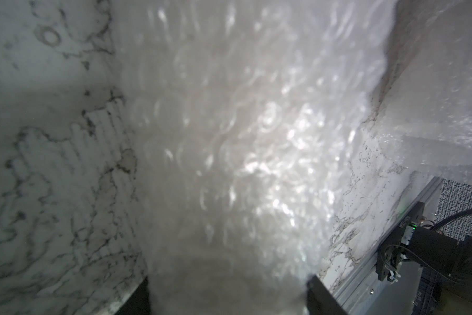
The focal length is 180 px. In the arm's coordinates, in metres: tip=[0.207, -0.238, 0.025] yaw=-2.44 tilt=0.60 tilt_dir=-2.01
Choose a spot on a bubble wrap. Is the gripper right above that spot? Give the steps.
Bubble wrap: pixel (423, 122)
Going straight down, the gripper lands at: (211, 243)
Offset right in the image ≈ 0.205 m
Offset up in the image ≈ 0.065 m
Image right, in the arm's axes = (cos(yaw), sin(yaw)) = (cos(-2.44), sin(-2.44)) = (-0.764, -0.645)
Image up, in the arm's axes = (-sin(yaw), cos(yaw)) = (0.645, -0.764)
Move = offset right × image right + offset up × image up = 0.205 × (-0.764, -0.645) + 0.065 × (0.645, -0.764) = (-0.115, -0.182) m
Target = tip + move = (0.207, -0.238) + (-0.115, -0.182) = (0.092, -0.420) m
Distance to move = √((-0.115)² + (-0.182)²) = 0.215 m
Lined up (within 0.02 m)? 0.215 ≥ 0.02, so no
